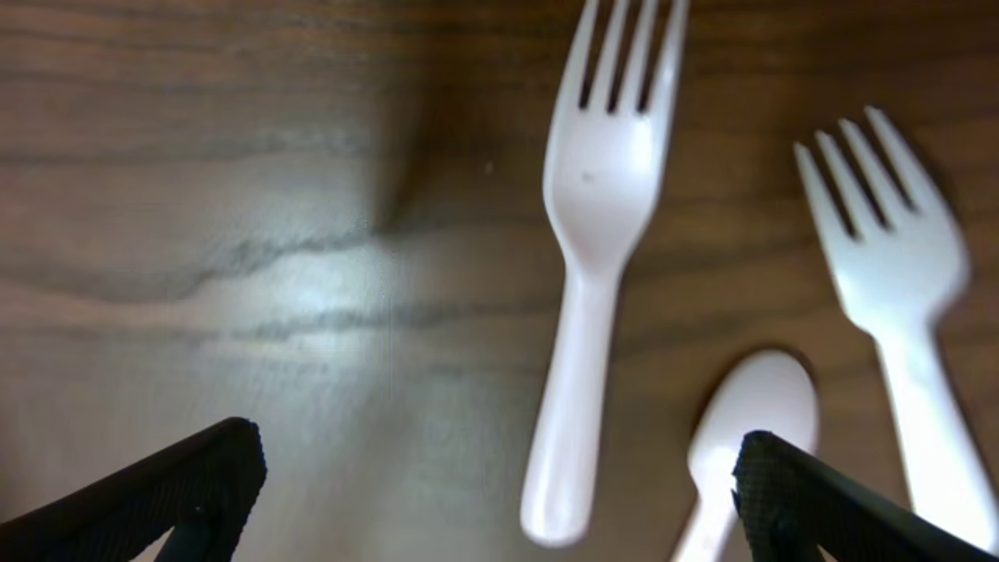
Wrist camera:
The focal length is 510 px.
- Suppose the gripper picks items starting from the bottom of the frame and working up. Which of the fork at (899,267) or the spoon at (765,400) does it pick second?
(A) the spoon
(B) the fork
- (B)
- In the camera's view, shifting the gripper which way, right or left, would narrow the sideways gap to the spoon at (765,400)?
(A) left
(B) right
- (B)
- To get the spoon at (765,400) out of the picture by the longest sideways route, do I slide it right or left?
(A) right
(B) left
- (B)
